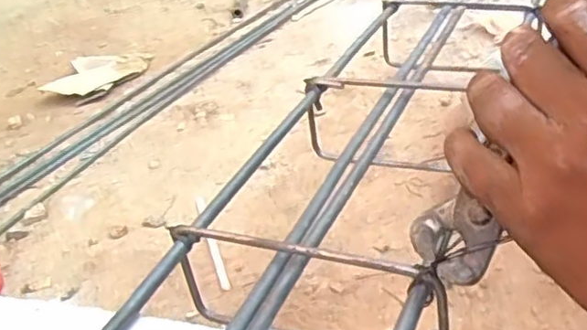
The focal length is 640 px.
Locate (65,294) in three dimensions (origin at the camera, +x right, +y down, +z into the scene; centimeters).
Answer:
(-23.6, 13.4, 66.2)

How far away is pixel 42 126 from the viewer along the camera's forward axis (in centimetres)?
109.2

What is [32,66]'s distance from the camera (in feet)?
4.69

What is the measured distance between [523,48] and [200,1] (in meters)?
1.64

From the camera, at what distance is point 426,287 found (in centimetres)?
28.0

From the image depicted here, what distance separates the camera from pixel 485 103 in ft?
0.84

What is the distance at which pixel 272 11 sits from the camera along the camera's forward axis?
150.8 centimetres

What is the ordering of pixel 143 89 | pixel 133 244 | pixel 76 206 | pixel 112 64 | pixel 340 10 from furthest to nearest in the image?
1. pixel 340 10
2. pixel 112 64
3. pixel 143 89
4. pixel 76 206
5. pixel 133 244

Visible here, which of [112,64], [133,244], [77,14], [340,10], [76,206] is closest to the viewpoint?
[133,244]

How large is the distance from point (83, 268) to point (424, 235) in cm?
51.8

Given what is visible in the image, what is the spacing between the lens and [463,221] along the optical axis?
267mm

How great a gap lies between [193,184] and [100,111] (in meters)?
0.37

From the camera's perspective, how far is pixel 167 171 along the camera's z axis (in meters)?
0.88

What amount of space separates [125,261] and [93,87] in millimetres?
583

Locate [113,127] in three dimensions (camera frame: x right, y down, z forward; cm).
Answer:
(-28.9, -6.0, 102.2)

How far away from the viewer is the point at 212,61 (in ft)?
4.05

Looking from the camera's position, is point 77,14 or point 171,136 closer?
point 171,136

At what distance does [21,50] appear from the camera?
155.2 centimetres

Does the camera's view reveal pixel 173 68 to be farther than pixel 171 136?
Yes

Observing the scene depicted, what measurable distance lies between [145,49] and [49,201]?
1.960 feet

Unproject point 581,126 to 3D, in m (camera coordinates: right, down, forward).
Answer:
(0.107, -0.014, 0.237)

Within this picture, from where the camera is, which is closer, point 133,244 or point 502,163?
point 502,163
